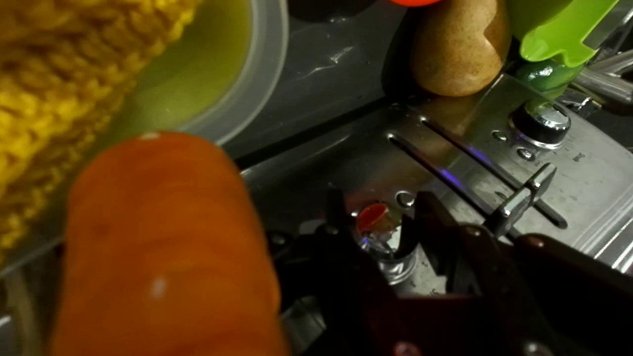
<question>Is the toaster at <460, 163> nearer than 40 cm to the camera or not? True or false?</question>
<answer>True.</answer>
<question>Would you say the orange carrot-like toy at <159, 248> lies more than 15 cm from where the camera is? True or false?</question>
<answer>False.</answer>
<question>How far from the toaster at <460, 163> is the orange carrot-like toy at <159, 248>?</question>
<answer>Approx. 18.4 cm.</answer>
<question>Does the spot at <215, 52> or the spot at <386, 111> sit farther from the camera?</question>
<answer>The spot at <386, 111>.</answer>
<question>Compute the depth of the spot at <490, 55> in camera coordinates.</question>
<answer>Approx. 22.6 cm.</answer>
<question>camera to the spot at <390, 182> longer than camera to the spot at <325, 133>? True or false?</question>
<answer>False.</answer>
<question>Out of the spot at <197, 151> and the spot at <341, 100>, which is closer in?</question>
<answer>The spot at <197, 151>.</answer>
